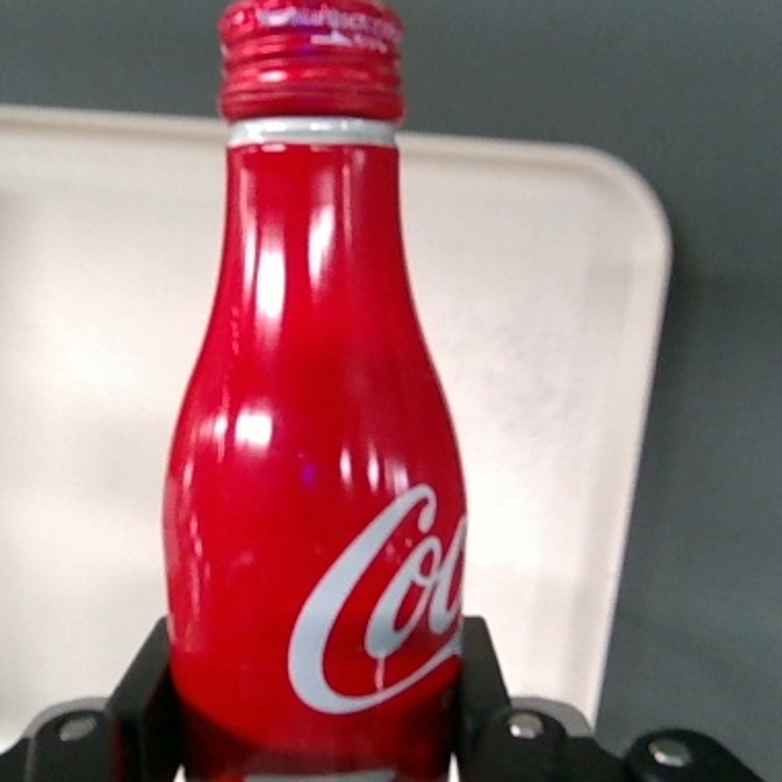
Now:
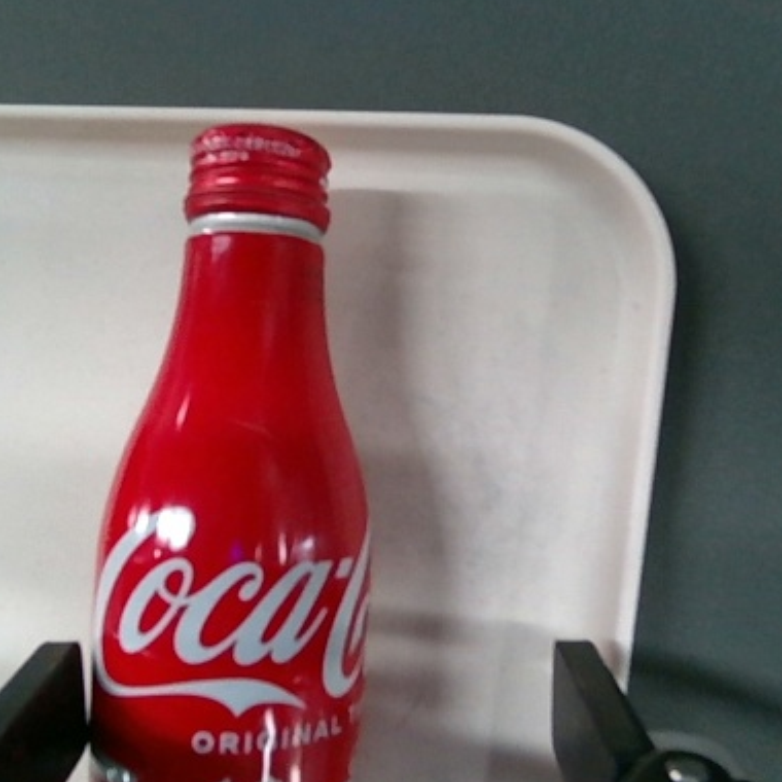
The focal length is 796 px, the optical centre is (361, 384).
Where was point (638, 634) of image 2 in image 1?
[640, 481]
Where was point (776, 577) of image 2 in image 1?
[728, 444]
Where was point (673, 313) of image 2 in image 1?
[670, 275]
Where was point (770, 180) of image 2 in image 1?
[737, 188]
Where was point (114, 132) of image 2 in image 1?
hidden
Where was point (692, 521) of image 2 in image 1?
[677, 409]
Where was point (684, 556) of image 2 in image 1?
[671, 431]
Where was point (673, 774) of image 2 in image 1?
on the gripper
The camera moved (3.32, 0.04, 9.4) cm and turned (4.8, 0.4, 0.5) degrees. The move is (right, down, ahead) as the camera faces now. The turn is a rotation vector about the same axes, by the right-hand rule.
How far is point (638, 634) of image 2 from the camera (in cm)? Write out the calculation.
Match in image 1: (640, 481)
Lens distortion: small
With the camera's turn undone = (640, 481) rotated by (-4.8, -0.4, -0.5) degrees = (639, 547)
Parallax in y = 547 - 634 = -87 px
Pixels from centre = 547 - 384 = 163 px
Depth = (focal length · move down - pixels from centre · move ahead) / parallax = (796 · 0.04 - 163 · 9.4) / (-87) = (31.84 - 1532.2) / (-87) = -1500.36 / (-87) = 17.2 cm
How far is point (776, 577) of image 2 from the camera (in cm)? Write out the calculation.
Match in image 1: (728, 444)
Lens distortion: small
With the camera's turn undone = (728, 444) rotated by (-4.8, -0.4, -0.5) degrees = (726, 508)
Parallax in y = 508 - 577 = -69 px
Pixels from centre = 508 - 384 = 124 px
Depth = (focal length · move down - pixels from centre · move ahead) / parallax = (796 · 0.04 - 124 · 9.4) / (-69) = (31.84 - 1165.6) / (-69) = -1133.76 / (-69) = 16.4 cm
